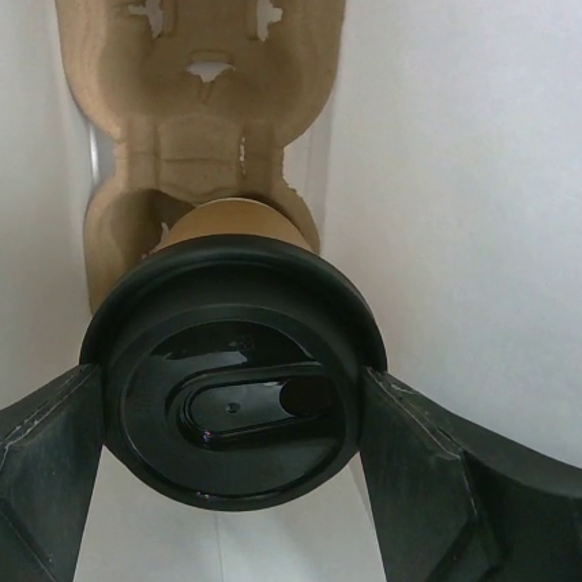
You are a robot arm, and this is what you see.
**Question:** What's the distance from my viewpoint to the black lid at [232, 342], in centimeters? Return JSON.
**Answer:** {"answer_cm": 13.5}

**Question:** What's the actual width across the black lid at [232, 342], in centimeters? Return JSON.
**Answer:** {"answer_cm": 7.4}

